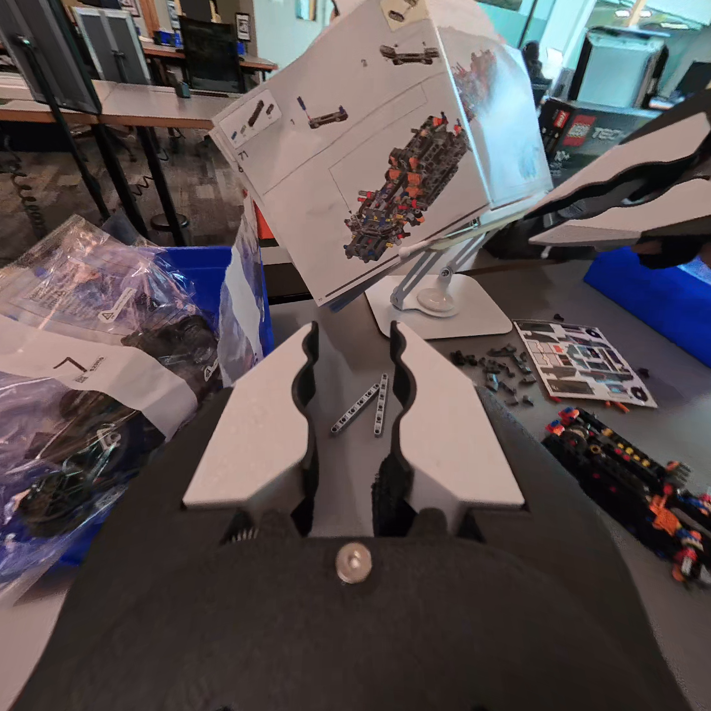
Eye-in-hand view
(1) camera distance: point (131, 334) less than point (168, 24)? Write 1 for yes and 0 for no.
Solution: 1
(2) Report the depth value at point (63, 12). Measure in cm.
Solution: The camera is separated from point (63, 12) by 84.0 cm.
(3) I want the one farther from the camera, point (333, 354) or point (640, 163).
Solution: Out of point (333, 354) and point (640, 163), the one further from the camera is point (333, 354).
